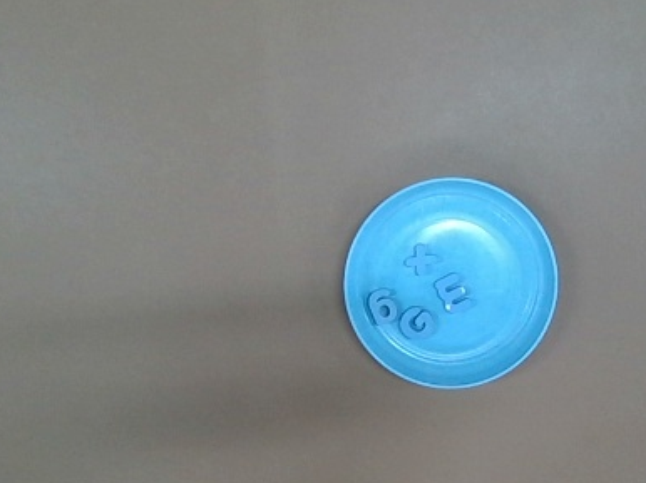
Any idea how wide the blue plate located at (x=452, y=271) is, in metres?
Probably around 0.197 m.
